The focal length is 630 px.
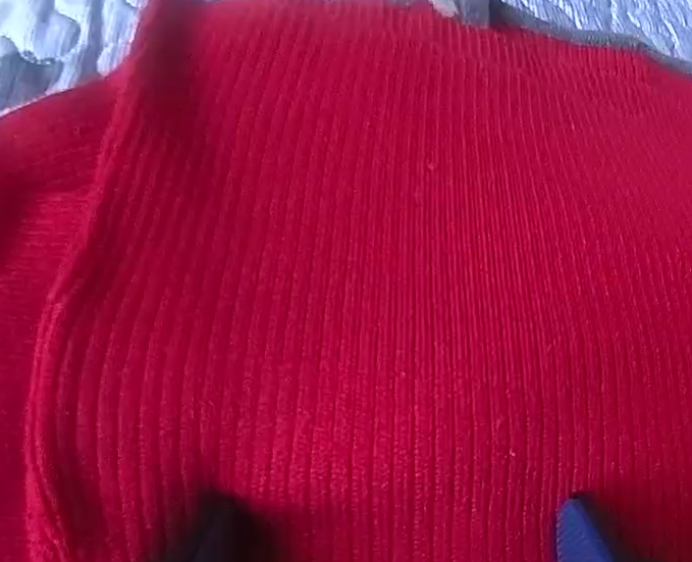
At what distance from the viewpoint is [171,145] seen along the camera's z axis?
0.475ft

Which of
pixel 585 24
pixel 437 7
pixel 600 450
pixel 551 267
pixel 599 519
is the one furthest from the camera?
pixel 585 24

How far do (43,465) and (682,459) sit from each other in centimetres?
13.4

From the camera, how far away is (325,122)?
0.517ft

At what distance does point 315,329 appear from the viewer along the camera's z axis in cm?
12.6

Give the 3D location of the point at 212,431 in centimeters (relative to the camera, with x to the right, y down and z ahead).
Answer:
(-2.5, 2.8, 11.2)

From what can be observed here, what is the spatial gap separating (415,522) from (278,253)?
0.205 ft

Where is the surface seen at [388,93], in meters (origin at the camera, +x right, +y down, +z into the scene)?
(0.011, -0.052, 0.168)

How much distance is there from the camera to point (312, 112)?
159 mm

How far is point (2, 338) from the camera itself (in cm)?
11.5

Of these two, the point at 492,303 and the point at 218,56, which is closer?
the point at 492,303

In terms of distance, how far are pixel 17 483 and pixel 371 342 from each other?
77 millimetres

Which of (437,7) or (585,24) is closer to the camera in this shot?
(437,7)

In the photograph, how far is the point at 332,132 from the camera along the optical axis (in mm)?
156

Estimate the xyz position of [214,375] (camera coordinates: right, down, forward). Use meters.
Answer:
(-0.025, 0.018, 0.117)

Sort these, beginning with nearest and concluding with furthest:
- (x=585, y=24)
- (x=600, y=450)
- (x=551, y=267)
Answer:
(x=600, y=450) → (x=551, y=267) → (x=585, y=24)

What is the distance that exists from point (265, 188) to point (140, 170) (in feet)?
0.097

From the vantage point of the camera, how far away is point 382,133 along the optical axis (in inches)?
6.24

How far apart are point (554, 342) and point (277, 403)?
0.203 ft

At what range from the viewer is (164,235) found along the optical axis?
13.1cm

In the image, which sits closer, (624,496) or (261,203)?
(624,496)

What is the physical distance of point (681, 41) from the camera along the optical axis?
23.9cm

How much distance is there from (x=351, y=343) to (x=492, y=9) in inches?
5.46
